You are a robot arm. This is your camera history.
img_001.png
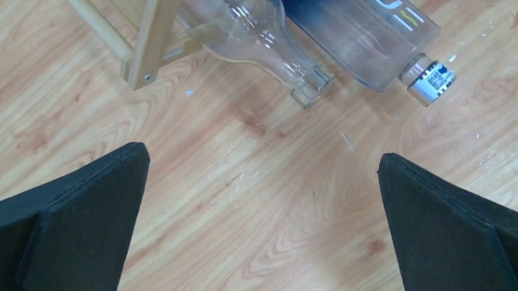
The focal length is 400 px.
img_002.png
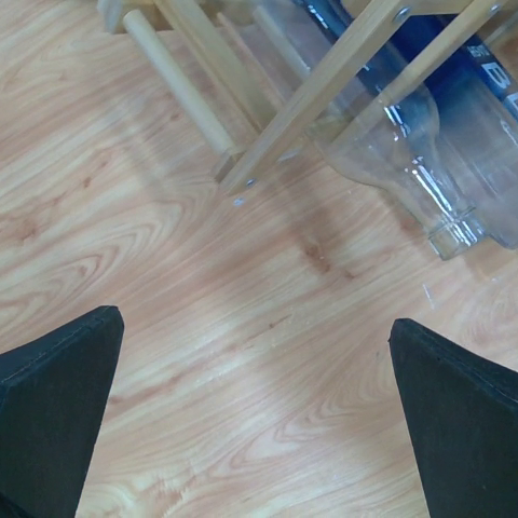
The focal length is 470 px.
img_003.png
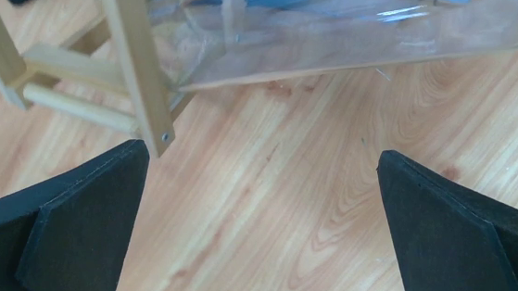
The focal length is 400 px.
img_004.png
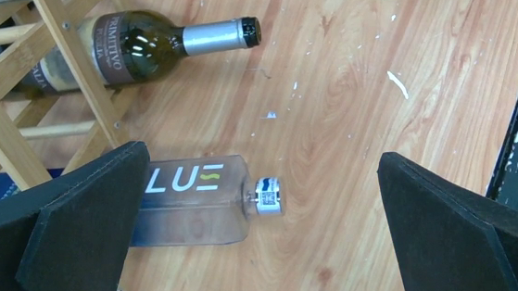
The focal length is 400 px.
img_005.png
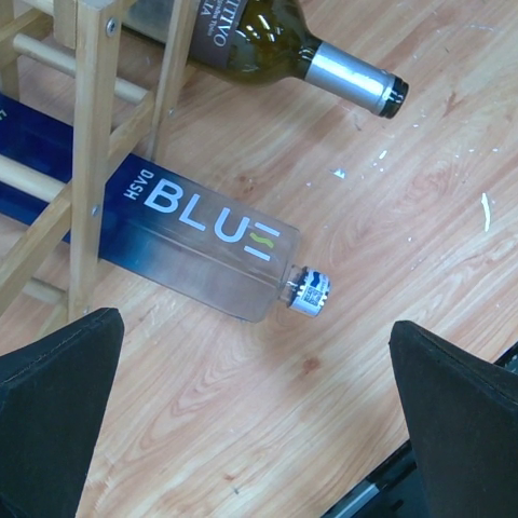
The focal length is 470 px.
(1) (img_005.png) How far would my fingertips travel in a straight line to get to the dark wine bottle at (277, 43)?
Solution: It measures 22.6 cm.
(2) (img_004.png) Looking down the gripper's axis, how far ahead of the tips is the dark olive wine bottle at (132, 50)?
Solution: 19.0 cm ahead.
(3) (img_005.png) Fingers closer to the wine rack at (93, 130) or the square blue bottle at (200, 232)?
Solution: It's the wine rack that's closer.
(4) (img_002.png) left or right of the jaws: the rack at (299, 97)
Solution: Right, as far as I can tell.
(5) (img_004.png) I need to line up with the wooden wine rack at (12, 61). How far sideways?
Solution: 17.9 cm left or so.
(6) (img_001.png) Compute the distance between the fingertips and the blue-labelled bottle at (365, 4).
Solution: I'd put it at 20.8 cm.
